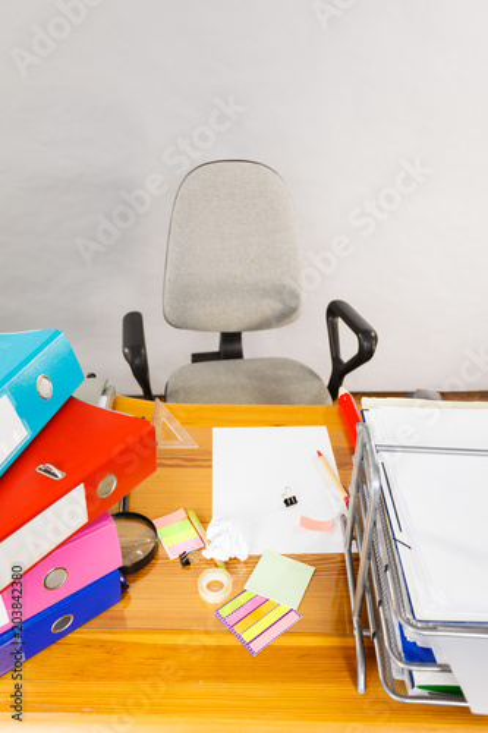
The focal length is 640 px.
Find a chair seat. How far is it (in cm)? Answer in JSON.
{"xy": [246, 383], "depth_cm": 177.0}
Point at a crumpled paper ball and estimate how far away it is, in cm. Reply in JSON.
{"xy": [226, 540], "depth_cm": 102.3}
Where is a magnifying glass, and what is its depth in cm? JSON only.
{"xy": [135, 540], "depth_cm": 104.3}
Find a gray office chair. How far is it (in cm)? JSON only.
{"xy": [238, 292], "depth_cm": 184.6}
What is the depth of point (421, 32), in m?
1.941
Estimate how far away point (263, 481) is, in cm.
115.6
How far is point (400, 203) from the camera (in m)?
2.243
